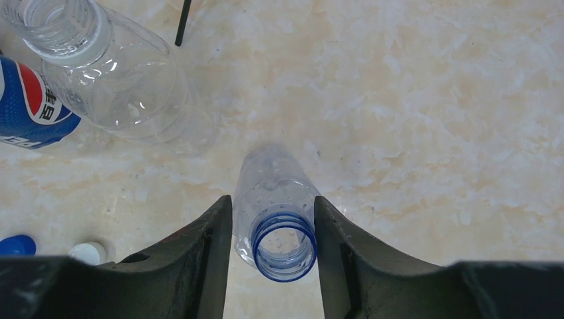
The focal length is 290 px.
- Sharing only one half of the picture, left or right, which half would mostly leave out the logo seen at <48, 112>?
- Right
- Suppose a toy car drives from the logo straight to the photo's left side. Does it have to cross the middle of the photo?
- No
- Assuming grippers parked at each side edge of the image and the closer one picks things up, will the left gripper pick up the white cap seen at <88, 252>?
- Yes
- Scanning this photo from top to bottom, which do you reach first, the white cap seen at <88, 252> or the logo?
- The logo
